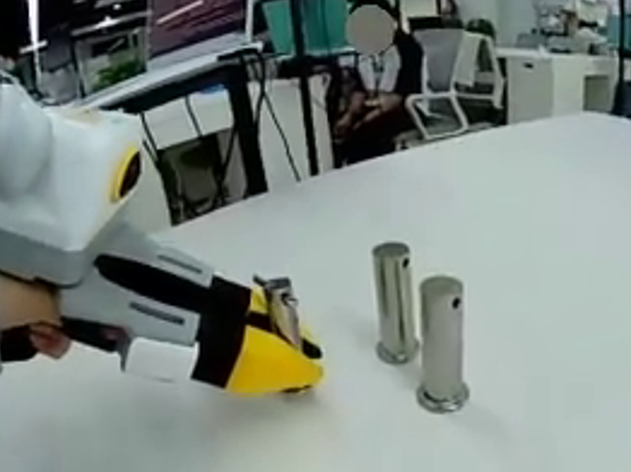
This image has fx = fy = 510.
<question>So how far away from us is pixel (268, 456) in this picture, in centimetres?</question>
<answer>The distance from the camera to pixel (268, 456) is 22.1 cm.</answer>
<question>Determine whether pixel (270, 270) or pixel (502, 90) is closer to the camera.</question>
<answer>Between pixel (502, 90) and pixel (270, 270), the nearer to the camera turns out to be pixel (270, 270).</answer>
<question>is pixel (297, 290) nearer to camera compared to pixel (119, 25)
(Y/N)</question>
<answer>Y</answer>
<question>So which is further, pixel (567, 71) or pixel (121, 456)?</question>
<answer>As for pixel (567, 71) and pixel (121, 456), the farther away is pixel (567, 71).</answer>
<question>Please give distance of pixel (502, 90) from pixel (297, 290). Report lengths in centimetres.</question>
<answer>The real-world distance between pixel (502, 90) and pixel (297, 290) is approximately 342.4 cm.</answer>
<question>Straight-line distance, pixel (270, 270) to pixel (121, 456), in centimetres?</question>
<answer>As the crow flies, pixel (270, 270) to pixel (121, 456) is 20.5 cm.</answer>
